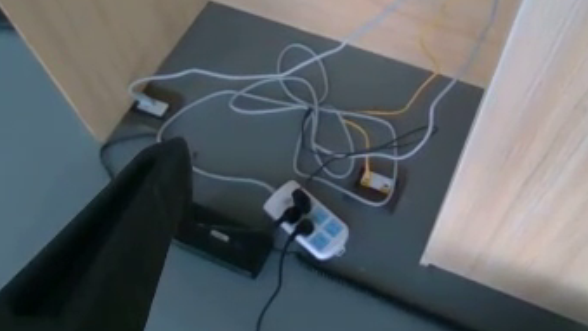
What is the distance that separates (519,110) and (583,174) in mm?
122

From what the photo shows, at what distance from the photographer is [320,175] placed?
112.6 centimetres

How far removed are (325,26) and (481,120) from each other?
69.3cm

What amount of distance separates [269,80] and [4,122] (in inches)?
20.69

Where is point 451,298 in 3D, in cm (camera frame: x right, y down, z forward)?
(28.4, 23.8, 100.6)

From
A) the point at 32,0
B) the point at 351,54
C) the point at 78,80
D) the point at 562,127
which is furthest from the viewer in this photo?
the point at 351,54

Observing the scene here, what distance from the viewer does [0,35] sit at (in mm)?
1334

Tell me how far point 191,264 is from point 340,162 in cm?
33.7

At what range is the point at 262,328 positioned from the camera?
1009 mm

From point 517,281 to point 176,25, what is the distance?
2.810 feet

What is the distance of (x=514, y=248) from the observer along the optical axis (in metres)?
0.830

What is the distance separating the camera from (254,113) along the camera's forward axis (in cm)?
120.0

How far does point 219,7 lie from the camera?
1327 millimetres

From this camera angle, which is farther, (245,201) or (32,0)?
(245,201)

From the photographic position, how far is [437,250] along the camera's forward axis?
3.062 ft

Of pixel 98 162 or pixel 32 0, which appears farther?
pixel 98 162

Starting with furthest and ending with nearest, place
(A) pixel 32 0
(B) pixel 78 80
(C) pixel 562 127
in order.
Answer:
1. (B) pixel 78 80
2. (A) pixel 32 0
3. (C) pixel 562 127

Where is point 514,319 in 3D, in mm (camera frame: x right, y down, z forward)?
(391, 273, 981)

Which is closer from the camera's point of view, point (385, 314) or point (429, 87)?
point (385, 314)

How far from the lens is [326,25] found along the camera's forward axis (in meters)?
1.244

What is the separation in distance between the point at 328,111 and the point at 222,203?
0.925ft

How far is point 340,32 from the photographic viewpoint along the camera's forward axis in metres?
1.245

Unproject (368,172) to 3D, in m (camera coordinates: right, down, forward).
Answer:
(0.148, 0.012, 1.115)
